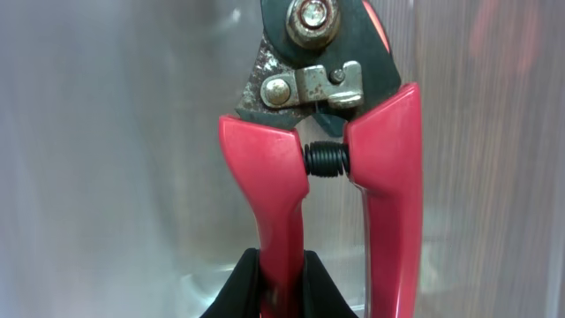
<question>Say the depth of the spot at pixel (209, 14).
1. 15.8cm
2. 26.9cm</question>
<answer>1</answer>
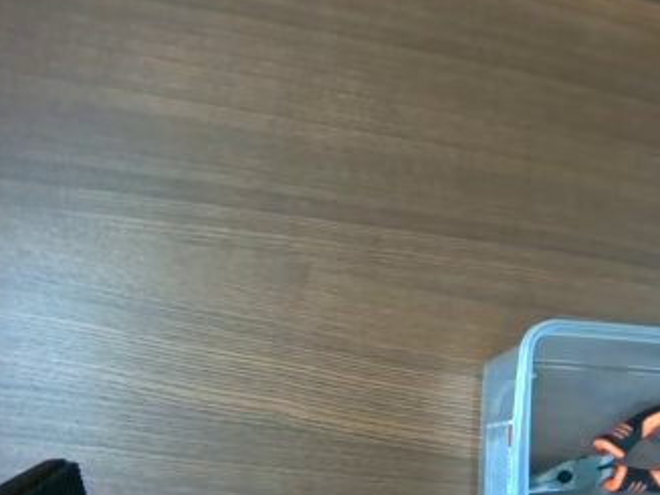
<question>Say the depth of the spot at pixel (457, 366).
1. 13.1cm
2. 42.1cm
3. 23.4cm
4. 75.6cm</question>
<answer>2</answer>
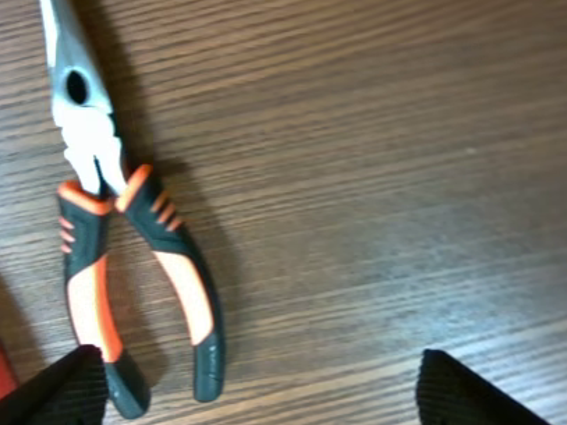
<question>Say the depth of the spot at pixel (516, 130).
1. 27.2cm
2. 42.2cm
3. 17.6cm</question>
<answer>3</answer>
